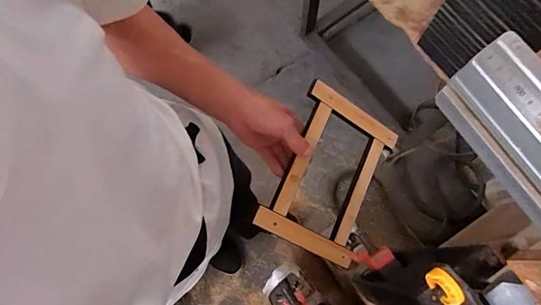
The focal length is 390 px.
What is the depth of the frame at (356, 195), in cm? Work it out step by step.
Opposite edges: (360, 108), (299, 247)
True span ≈ 23.8 cm
Span in the image = √((360 − 299)² + (247 − 108)²) = 152 px
Depth = focal length × true span / span in the image = 390 × 23.8 / 152 = 61.1 cm
